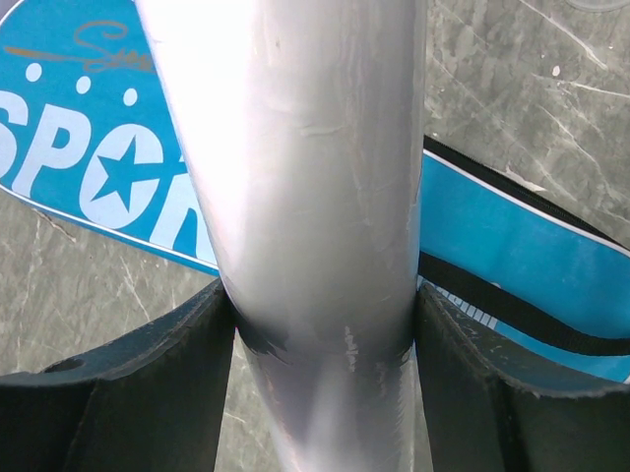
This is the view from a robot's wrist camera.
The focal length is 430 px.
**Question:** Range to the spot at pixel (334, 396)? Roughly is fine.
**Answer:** From the viewpoint of this photo, the spot at pixel (334, 396) is 13 cm away.

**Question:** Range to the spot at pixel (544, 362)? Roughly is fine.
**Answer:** From the viewpoint of this photo, the spot at pixel (544, 362) is 8 cm away.

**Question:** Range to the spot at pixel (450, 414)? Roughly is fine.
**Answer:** From the viewpoint of this photo, the spot at pixel (450, 414) is 10 cm away.

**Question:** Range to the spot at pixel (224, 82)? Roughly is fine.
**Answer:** From the viewpoint of this photo, the spot at pixel (224, 82) is 9 cm away.

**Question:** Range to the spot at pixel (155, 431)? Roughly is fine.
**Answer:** From the viewpoint of this photo, the spot at pixel (155, 431) is 8 cm away.

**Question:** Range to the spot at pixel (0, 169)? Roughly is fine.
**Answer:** From the viewpoint of this photo, the spot at pixel (0, 169) is 48 cm away.

